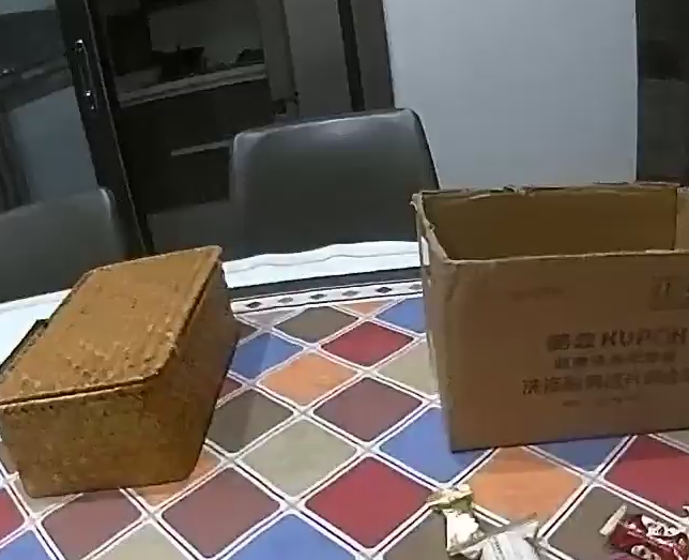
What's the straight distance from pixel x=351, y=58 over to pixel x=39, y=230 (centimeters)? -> 87.5 centimetres
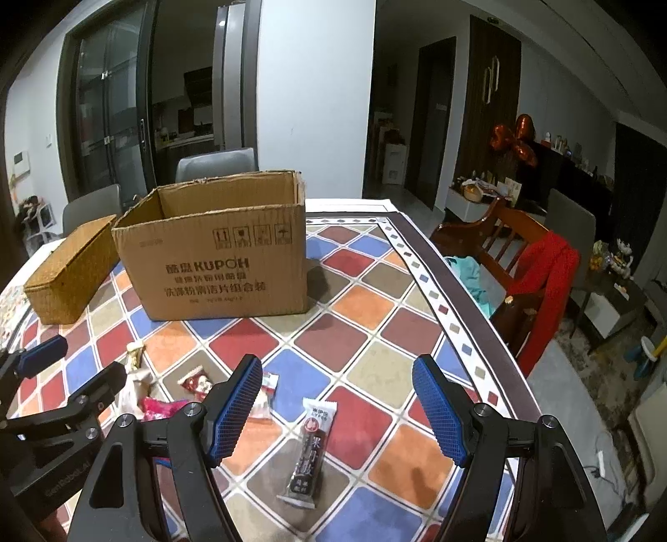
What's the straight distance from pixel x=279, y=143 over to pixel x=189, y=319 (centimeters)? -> 120.7 centimetres
